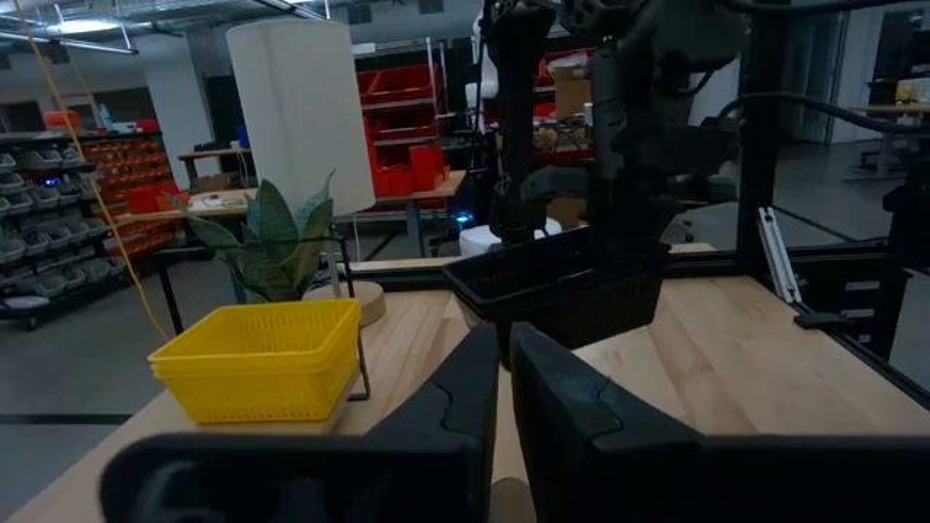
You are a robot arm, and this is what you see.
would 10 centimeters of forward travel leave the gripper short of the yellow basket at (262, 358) yes
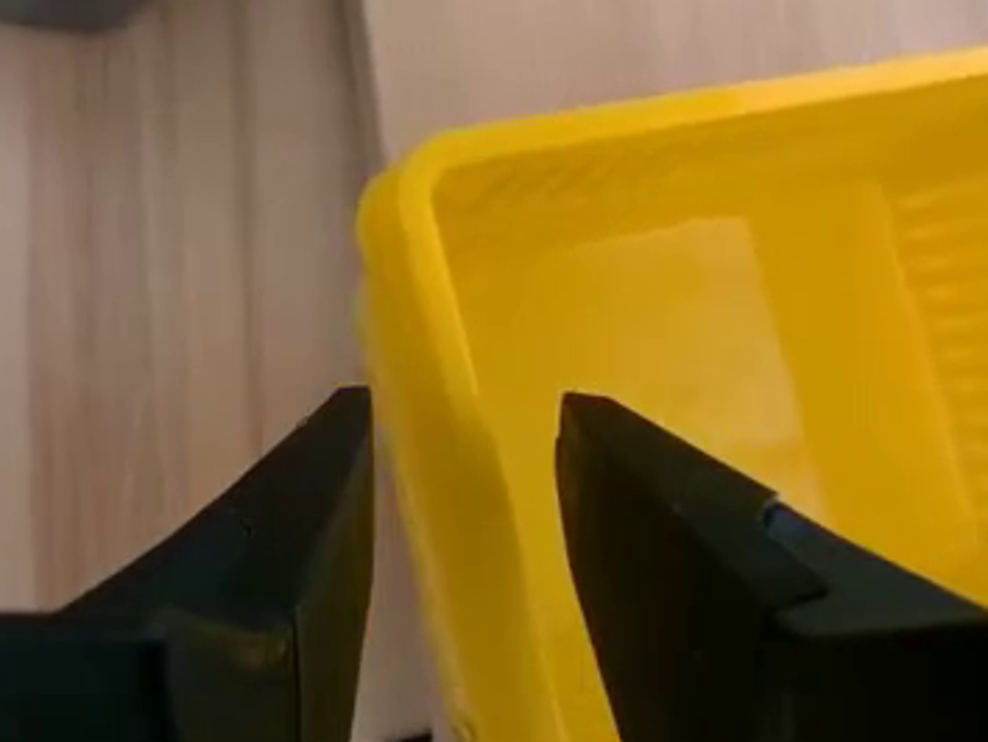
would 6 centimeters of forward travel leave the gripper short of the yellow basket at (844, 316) yes
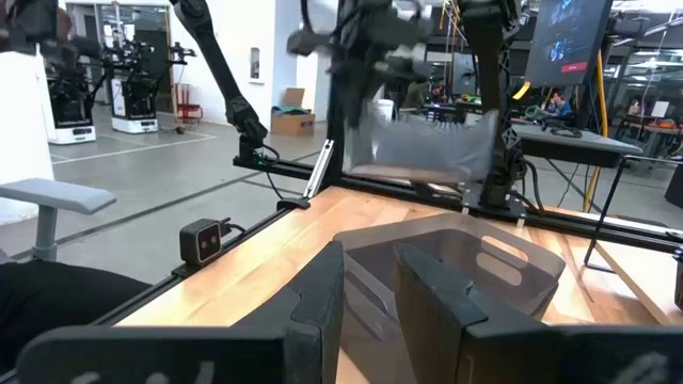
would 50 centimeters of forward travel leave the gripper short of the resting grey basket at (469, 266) no
